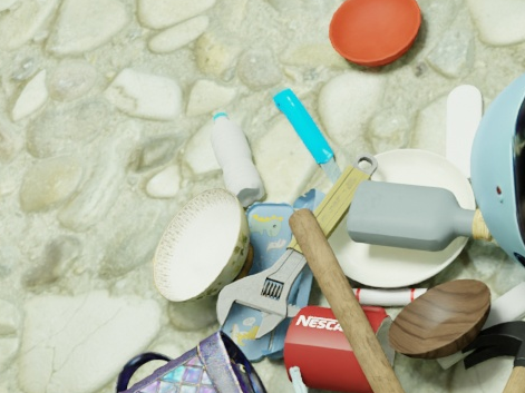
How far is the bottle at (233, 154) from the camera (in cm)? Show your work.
Edges: (217, 112), (251, 205)
True size parallel to the image plane ≈ 12.4 cm
Size in the image = √((251 − 217)² + (205 − 112)²) = 99 px
Focal length ≈ 1020 px
Distance from the camera = focal length × true size ÷ size in the image = 1020 × 12.4 ÷ 99 = 127.8 cm
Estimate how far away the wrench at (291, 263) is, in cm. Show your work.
Edges: (218, 321), (376, 168)
True size parallel to the image plane ≈ 24.7 cm
Size in the image = √((376 − 218)² + (321 − 168)²) = 220 px
Distance from the camera = focal length × true size ÷ size in the image = 1020 × 24.7 ÷ 220 = 114.5 cm
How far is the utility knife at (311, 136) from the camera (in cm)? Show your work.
Edges: (279, 91), (339, 176)
True size parallel to the image plane ≈ 13.1 cm
Size in the image = √((339 − 279)² + (176 − 91)²) = 104 px
Distance from the camera = focal length × true size ÷ size in the image = 1020 × 13.1 ÷ 104 = 128.5 cm
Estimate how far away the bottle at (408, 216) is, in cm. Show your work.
Edges: (346, 218), (488, 233)
True size parallel to the image plane ≈ 15.9 cm
Size in the image = √((488 − 346)² + (233 − 218)²) = 143 px
Distance from the camera = focal length × true size ÷ size in the image = 1020 × 15.9 ÷ 143 = 113.4 cm
